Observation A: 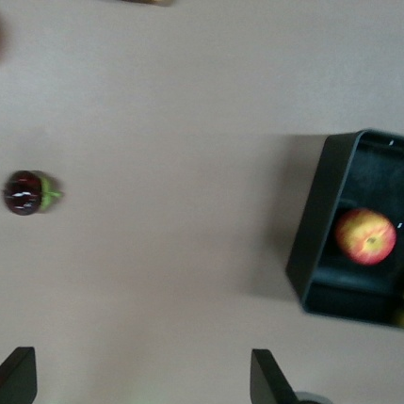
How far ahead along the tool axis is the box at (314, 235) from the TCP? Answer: 32.4 centimetres
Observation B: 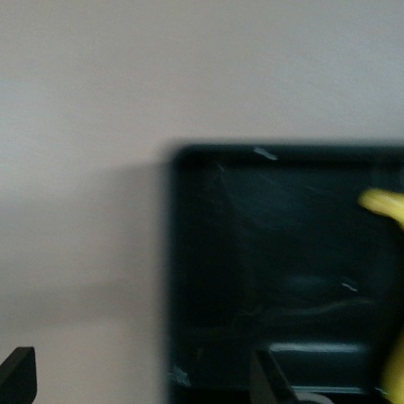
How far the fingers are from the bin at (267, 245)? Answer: 18.9 centimetres
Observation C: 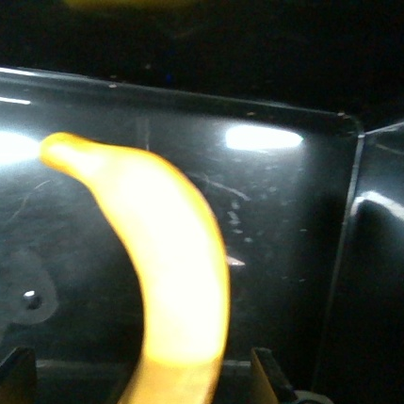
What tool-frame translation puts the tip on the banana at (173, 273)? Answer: 1.3 centimetres right, 4.9 centimetres up, 2.5 centimetres back
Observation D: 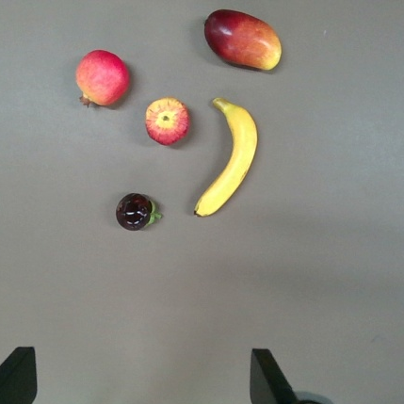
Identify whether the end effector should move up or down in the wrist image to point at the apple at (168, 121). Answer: Up
